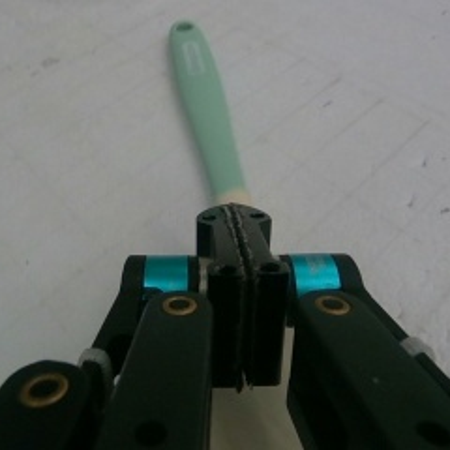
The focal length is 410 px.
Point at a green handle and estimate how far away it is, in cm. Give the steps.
Pixel: (203, 104)
Opposite edges: (186, 118), (225, 105)
Apparent size = √((225 − 186)² + (118 − 105)²) = 41 px
Real size ≈ 1.7 cm
Depth = focal length × real size / apparent size = 410 × 1.7 / 41 = 17.0 cm
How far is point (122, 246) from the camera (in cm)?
13.1
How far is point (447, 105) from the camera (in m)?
0.157
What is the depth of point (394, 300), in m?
0.114
